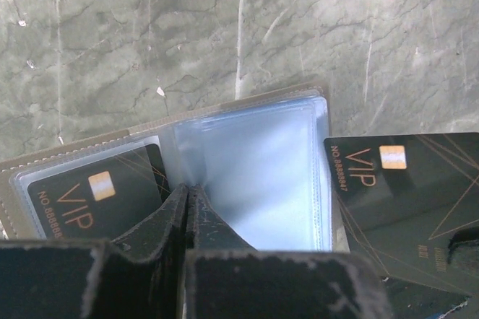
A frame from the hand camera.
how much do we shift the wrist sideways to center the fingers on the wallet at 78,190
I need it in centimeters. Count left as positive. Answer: +4.4
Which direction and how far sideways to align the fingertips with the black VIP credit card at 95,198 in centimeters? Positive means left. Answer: +3.8
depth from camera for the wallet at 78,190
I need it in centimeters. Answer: 12.7
